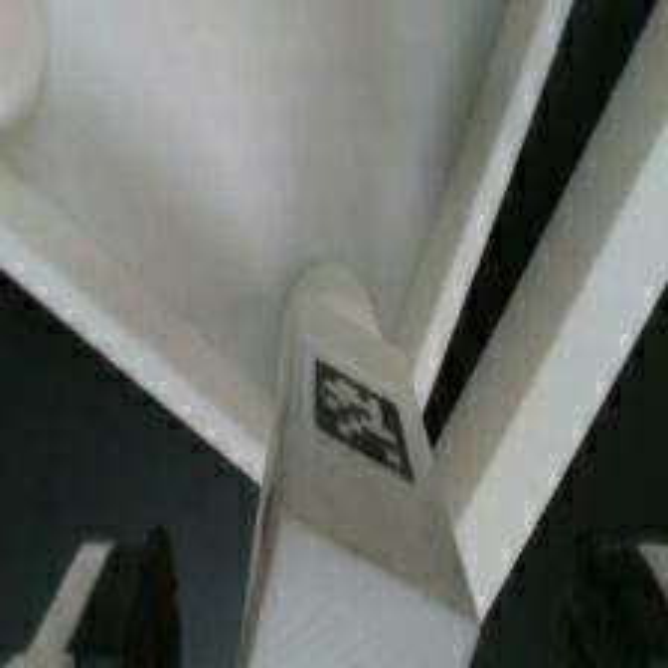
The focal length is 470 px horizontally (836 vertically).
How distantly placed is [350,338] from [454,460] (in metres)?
0.059

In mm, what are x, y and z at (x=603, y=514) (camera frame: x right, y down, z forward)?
(105, 42, 188)

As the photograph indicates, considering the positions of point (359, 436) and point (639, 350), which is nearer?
point (359, 436)

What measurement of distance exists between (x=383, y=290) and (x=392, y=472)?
79 mm

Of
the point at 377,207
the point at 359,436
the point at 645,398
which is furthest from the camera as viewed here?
the point at 645,398

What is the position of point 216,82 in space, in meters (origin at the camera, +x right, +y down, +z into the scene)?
(-0.038, -0.043, 0.148)

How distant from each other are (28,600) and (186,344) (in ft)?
0.288

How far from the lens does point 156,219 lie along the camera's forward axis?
0.502 ft

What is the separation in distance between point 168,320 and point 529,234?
12.4cm

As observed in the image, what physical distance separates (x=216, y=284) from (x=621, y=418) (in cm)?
15.5

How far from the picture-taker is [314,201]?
0.157 meters

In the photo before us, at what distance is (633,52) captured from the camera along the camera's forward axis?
15.9 centimetres

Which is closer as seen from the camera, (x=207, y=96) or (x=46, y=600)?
(x=207, y=96)

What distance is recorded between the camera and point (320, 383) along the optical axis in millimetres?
99

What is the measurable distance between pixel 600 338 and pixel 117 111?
0.152 m

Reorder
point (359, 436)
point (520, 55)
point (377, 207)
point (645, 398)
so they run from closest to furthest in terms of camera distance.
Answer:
point (359, 436)
point (520, 55)
point (377, 207)
point (645, 398)

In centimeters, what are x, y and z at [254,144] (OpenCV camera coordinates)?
(-2.7, -3.3, 15.2)

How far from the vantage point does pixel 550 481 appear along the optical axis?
147 mm

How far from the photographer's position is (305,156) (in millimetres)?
154

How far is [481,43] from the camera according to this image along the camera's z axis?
15.2 cm

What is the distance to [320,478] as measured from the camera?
0.076m

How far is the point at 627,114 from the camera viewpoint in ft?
0.489

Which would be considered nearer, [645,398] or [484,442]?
[484,442]
